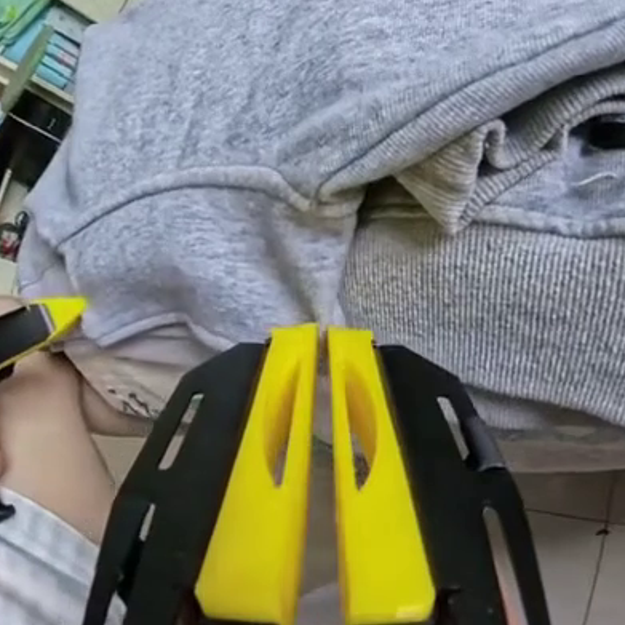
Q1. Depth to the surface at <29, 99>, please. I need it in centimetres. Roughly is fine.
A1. around 157 cm

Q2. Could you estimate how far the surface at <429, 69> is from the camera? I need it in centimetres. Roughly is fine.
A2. around 13 cm

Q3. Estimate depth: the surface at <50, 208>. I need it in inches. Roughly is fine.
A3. around 13 in

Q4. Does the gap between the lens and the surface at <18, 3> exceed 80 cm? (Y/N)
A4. Y

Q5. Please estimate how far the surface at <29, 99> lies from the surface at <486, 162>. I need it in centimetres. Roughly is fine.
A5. around 209 cm

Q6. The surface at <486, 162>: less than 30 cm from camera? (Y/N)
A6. Y

